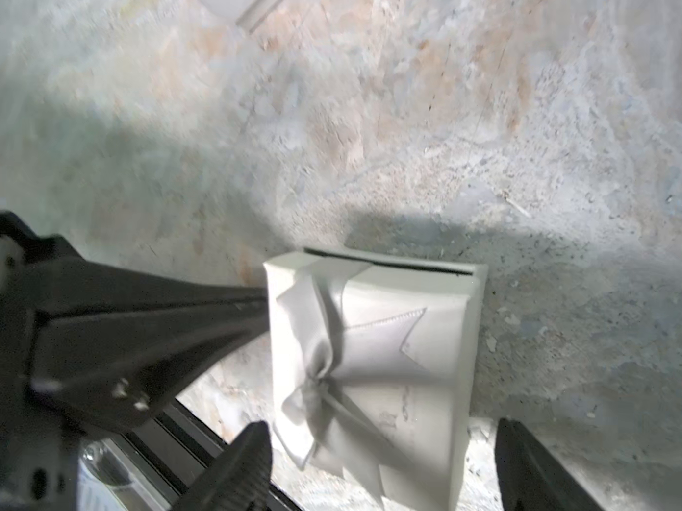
| farther target (the spot at (346,494), the spot at (60,59)) | spot at (60,59) |
| the spot at (631,370) depth from viewpoint (millimeters) | 108 |
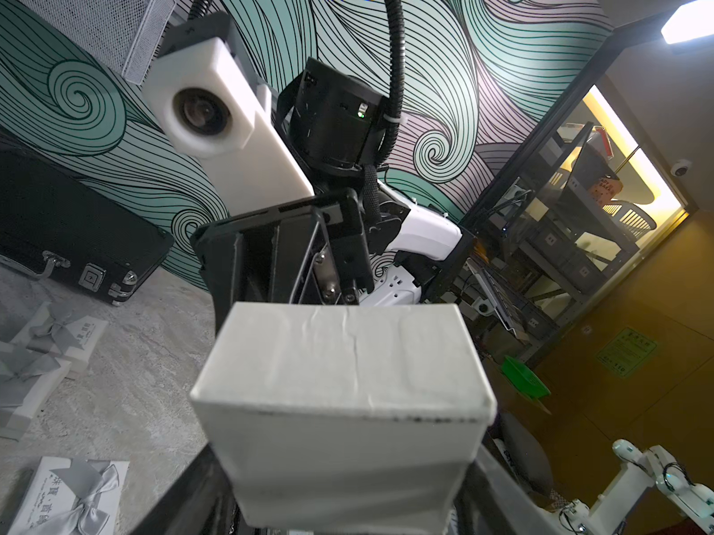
| farther target (the spot at (482,516), the spot at (482,83)) | spot at (482,83) |
| the spot at (494,61) depth from viewpoint (millimeters) | 642 |
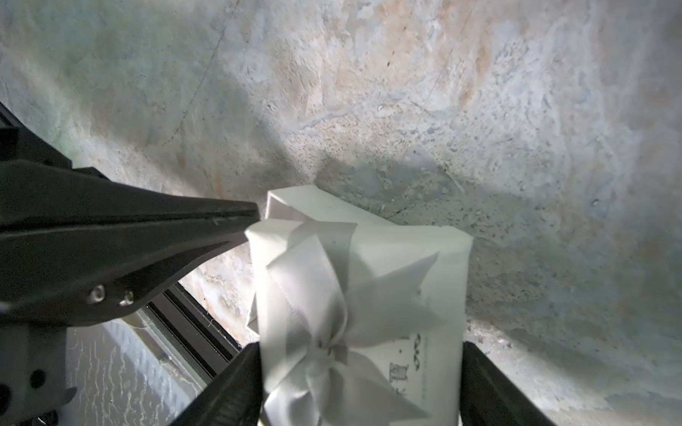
| farther target (the spot at (246,182), the spot at (388,423)) | spot at (246,182) |
| the spot at (386,348) depth from viewpoint (millimeters) | 82 |
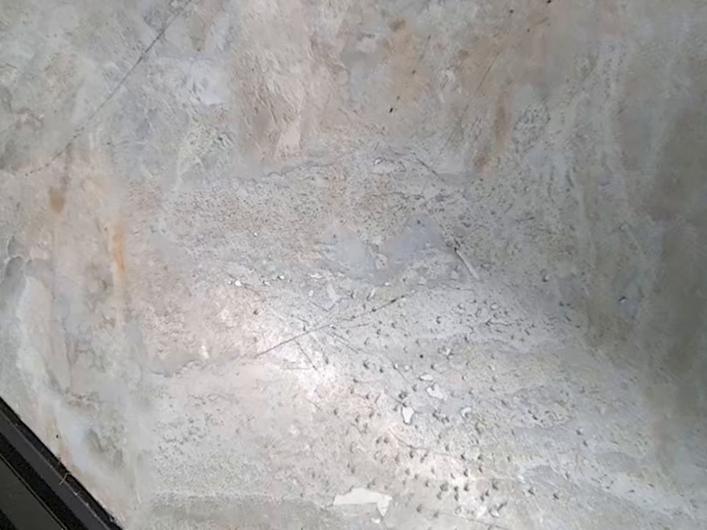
| farther target (the spot at (68,426), the spot at (622,388)) | spot at (68,426) |
| the spot at (408,237) depth from viewpoint (millimeters) | 206 |
